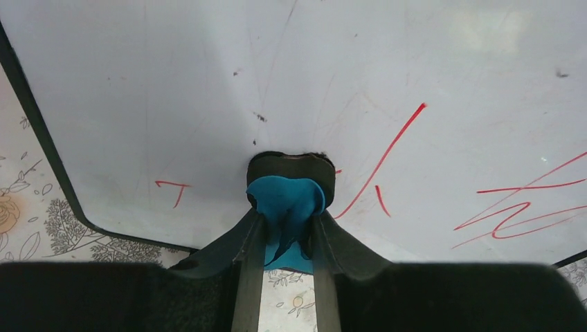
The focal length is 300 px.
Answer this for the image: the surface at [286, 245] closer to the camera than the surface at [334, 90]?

No.

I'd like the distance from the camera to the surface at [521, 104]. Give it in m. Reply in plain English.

Looks like 0.101 m.

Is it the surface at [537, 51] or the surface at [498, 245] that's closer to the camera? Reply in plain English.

Going with the surface at [537, 51].

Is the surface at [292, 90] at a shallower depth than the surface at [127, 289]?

No.

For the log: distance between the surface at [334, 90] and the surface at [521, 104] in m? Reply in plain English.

roughly 0.064 m

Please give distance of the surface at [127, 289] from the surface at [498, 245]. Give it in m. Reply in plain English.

About 0.193 m apart.

